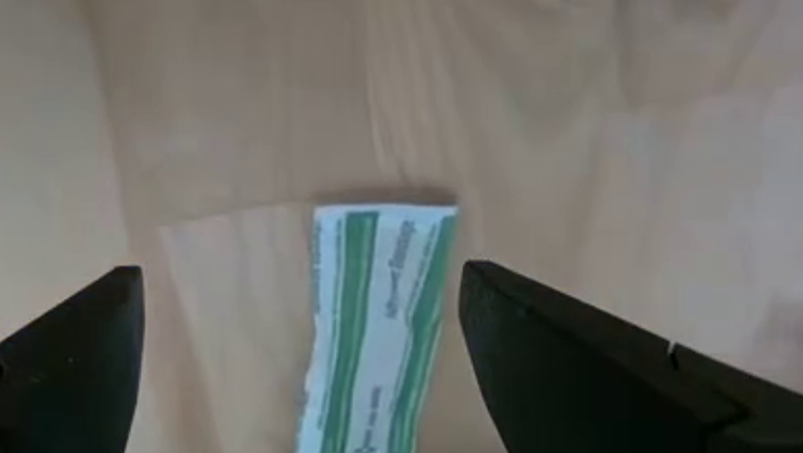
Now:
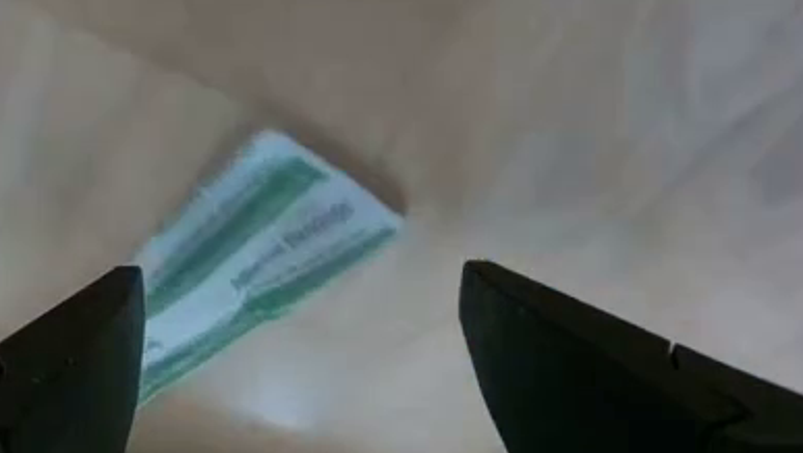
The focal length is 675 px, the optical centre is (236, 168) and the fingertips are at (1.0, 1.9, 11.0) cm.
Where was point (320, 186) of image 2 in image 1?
[382, 218]
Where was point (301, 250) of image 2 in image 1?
[408, 266]
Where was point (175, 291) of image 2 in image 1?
[354, 344]
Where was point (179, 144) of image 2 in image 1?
[279, 248]
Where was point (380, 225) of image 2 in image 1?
[441, 217]
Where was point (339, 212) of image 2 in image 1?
[407, 227]
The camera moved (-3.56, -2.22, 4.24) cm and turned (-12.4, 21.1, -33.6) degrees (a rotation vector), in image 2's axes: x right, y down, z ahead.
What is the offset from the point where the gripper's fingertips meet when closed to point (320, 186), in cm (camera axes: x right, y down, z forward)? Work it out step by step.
Same point in image 1: (382, 218)
Lens distortion: small
Without the rotation = (382, 218) rotated by (12.4, -21.1, 33.6) degrees = (134, 79)
Shift in x = 134 - 320 = -186 px
Pixels from centre = 134 - 236 = -102 px
Depth = (focal length * move right - pixels from centre * move ahead) / shift = (675 * (-3.56) - (-102) * 4.24) / (-186) = (-2403 - (-432.48)) / (-186) = -1970.52 / (-186) = 10.6 cm
Right of the camera = (x - centre x) * depth / focal length = (320 - 236) * 10.6 / 675 = 1.3 cm
Down from the camera = (y - centre y) * depth / focal length = (186 - 168) * 10.6 / 675 = 0.3 cm
From the fingertips = (right, down, depth) - fingertips = (1.3, 0.3, 10.6) - (1.0, 1.9, 11.0) = (0.3, -1.6, -0.4) cm
Is that point where the fingertips would close? maybe
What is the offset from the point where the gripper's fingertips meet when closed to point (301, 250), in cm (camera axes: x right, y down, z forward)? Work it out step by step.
Same point in image 1: (408, 266)
Lens distortion: small
Without the rotation = (408, 266) rotated by (12.4, -21.1, 33.6) degrees = (129, 131)
Shift in x = 129 - 301 = -172 px
Pixels from centre = 129 - 236 = -107 px
Depth = (focal length * move right - pixels from centre * move ahead) / shift = (675 * (-3.56) - (-107) * 4.24) / (-172) = (-2403 - (-453.68)) / (-172) = -1949.32 / (-172) = 11.3 cm
Right of the camera = (x - centre x) * depth / focal length = (301 - 236) * 11.3 / 675 = 1.1 cm
Down from the camera = (y - centre y) * depth / focal length = (250 - 168) * 11.3 / 675 = 1.4 cm
From the fingertips = (right, down, depth) - fingertips = (1.1, 1.4, 11.3) - (1.0, 1.9, 11.0) = (0.1, -0.5, 0.3) cm
Is that point where the fingertips would close? maybe
